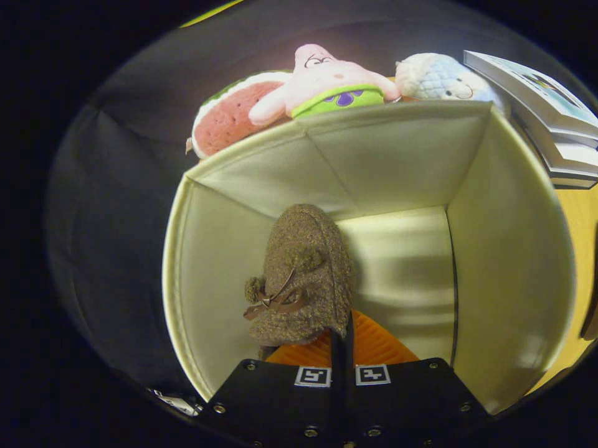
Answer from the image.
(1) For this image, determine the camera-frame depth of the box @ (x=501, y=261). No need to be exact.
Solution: ~3 in.
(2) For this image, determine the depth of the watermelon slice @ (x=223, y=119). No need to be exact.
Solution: ~13 in.
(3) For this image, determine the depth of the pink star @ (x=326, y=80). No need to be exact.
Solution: ~8 in.
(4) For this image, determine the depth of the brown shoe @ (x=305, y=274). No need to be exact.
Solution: ~5 in.
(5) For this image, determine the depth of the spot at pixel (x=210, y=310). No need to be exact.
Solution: ~5 in.
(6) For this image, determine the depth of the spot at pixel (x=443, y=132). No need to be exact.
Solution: ~3 in.
